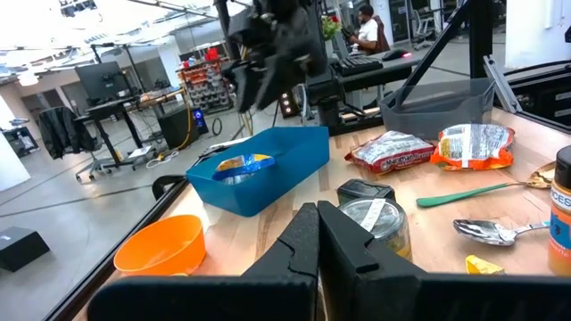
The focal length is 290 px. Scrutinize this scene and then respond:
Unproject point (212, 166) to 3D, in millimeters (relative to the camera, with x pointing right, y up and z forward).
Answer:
(-159, -6, 610)

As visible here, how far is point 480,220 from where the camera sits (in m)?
0.309

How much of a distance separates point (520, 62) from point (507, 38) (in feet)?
1.095

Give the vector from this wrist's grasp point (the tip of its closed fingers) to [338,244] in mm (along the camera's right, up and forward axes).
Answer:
(2, -1, -38)

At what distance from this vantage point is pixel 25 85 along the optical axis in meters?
4.587

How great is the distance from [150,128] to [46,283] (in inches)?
115.59

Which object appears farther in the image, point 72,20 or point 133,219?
point 72,20

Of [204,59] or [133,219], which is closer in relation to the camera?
[133,219]

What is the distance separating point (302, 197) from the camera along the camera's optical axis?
49.5 centimetres

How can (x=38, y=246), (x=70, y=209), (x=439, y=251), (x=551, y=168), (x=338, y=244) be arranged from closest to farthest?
(x=338, y=244), (x=439, y=251), (x=551, y=168), (x=38, y=246), (x=70, y=209)

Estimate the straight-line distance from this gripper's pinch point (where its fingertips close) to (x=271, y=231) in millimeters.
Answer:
328

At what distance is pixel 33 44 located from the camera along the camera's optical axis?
14.101 feet

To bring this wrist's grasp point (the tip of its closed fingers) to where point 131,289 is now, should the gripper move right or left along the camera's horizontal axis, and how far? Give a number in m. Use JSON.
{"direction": "left", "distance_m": 0.029}

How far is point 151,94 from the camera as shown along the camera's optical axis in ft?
14.704

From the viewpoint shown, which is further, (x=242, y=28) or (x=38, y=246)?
(x=38, y=246)

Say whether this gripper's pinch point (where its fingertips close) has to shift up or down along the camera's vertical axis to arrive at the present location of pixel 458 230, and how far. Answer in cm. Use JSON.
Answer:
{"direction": "down", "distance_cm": 5.2}

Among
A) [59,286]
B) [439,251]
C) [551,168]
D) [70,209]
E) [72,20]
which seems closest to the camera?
[439,251]

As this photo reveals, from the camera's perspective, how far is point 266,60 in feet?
1.382

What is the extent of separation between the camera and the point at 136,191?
335.2 centimetres

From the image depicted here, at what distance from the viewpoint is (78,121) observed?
358.5 centimetres

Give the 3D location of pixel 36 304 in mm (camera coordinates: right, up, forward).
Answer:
(-1657, -930, 1885)

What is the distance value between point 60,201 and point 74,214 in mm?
777

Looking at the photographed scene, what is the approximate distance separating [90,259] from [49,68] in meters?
3.900

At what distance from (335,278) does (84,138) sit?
14.527ft

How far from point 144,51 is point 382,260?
213.63 inches

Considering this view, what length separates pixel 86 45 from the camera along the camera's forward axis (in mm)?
4433

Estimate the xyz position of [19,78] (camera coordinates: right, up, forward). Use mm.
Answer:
(-4210, 1323, 4483)
